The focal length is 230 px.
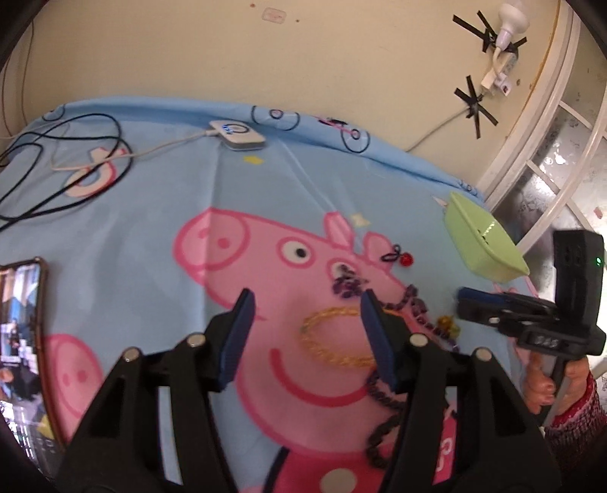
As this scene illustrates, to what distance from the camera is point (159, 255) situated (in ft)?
0.48

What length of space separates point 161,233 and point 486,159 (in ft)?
2.73

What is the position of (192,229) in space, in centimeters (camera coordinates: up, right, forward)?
(0.9, -9.2, 17.4)

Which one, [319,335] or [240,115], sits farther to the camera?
[240,115]

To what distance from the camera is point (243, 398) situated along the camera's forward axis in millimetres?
106

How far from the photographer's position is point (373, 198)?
1.048 feet

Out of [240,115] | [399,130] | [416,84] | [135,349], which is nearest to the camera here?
[135,349]

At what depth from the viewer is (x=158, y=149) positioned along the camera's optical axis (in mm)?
232

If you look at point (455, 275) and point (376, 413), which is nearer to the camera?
point (376, 413)

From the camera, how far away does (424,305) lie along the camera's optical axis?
205mm

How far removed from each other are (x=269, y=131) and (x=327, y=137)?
0.10 metres

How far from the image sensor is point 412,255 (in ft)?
0.84

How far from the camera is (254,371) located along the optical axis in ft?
0.39

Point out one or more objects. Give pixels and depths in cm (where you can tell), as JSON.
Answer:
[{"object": "blue cartoon-pig bedsheet", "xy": [152, 197], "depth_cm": 18.0}, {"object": "purple bead necklace", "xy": [349, 284]}, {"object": "green tray", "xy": [482, 243], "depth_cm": 25.3}, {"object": "red sleeve", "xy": [582, 422]}, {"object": "gold twisted bracelet", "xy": [334, 338]}, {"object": "phone", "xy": [21, 315]}]

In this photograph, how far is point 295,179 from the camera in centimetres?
27.9

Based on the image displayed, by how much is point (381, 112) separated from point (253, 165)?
0.30 metres

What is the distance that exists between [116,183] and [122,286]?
0.12m

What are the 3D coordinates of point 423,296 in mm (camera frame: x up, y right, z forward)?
(-57, 120, 214)
